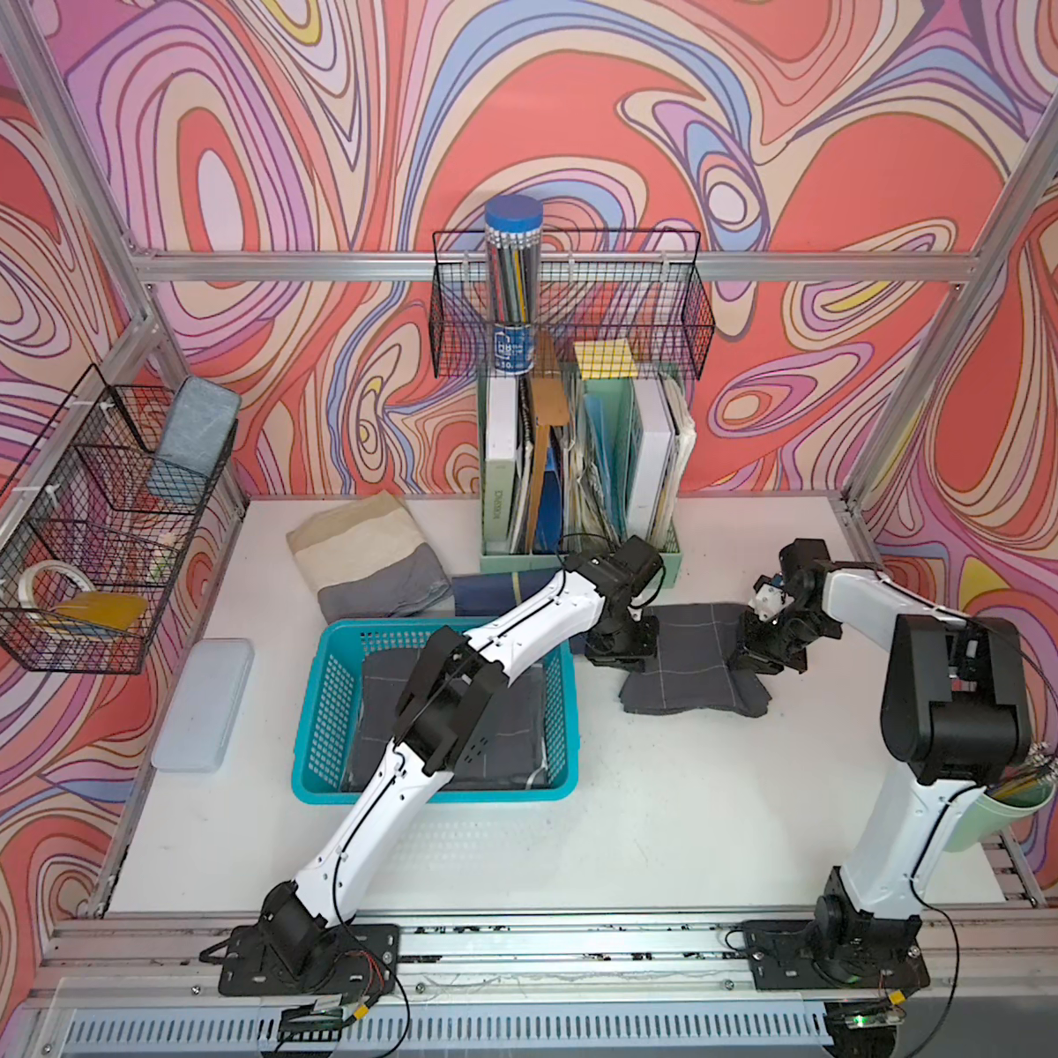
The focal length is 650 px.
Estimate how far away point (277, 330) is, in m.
1.001
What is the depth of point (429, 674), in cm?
64.5
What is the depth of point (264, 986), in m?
0.730
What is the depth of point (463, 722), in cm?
63.3
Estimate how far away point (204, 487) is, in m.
0.796
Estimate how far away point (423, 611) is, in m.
1.062
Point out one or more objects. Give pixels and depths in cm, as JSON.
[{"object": "yellow sticky note block", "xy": [615, 360], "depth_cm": 94.0}, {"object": "blue lidded pencil tube", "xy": [512, 279], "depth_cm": 76.6}, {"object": "white flat tin box", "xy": [196, 732], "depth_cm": 91.3}, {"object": "green desktop file organizer", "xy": [577, 459], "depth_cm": 95.6}, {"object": "white tape roll", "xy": [26, 586], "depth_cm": 66.9}, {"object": "grey blue sponge block", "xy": [200, 425], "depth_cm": 82.4}]
